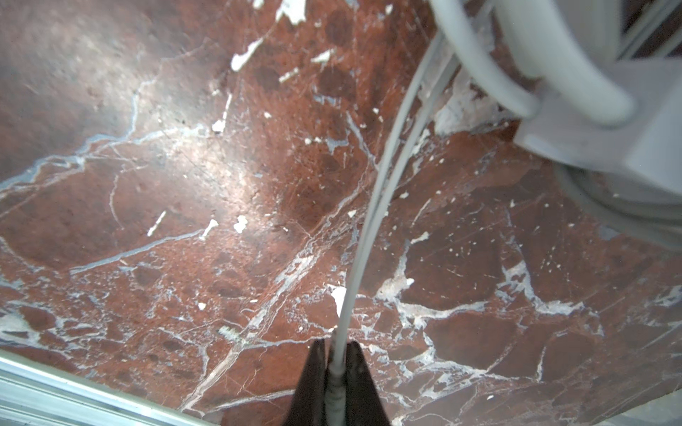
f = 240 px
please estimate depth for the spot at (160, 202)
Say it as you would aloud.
Ten centimetres.
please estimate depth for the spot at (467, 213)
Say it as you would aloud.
Twelve centimetres.
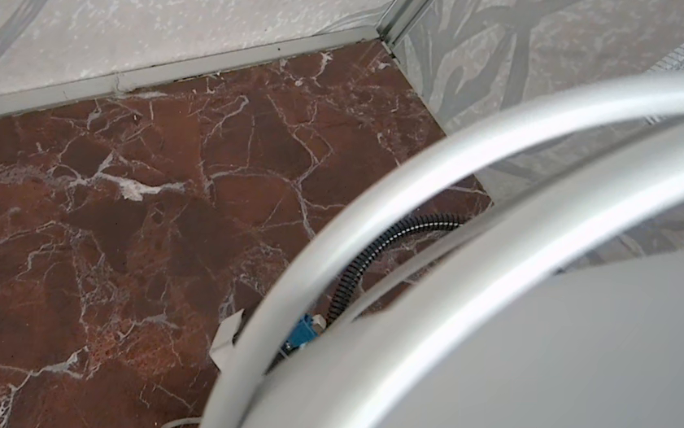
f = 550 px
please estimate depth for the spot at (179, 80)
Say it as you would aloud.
Fifty-seven centimetres.
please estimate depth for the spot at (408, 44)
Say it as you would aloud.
Eighty-five centimetres.
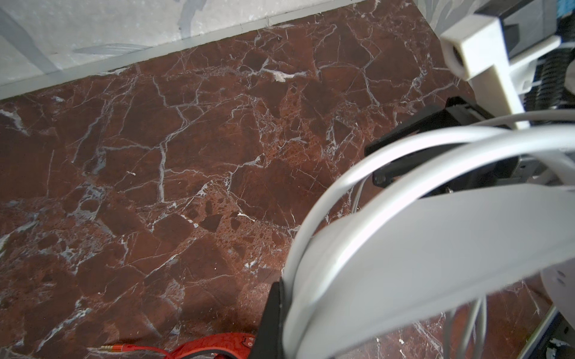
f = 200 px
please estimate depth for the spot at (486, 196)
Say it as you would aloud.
Seven centimetres.
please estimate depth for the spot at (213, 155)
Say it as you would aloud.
Thirty-one centimetres.
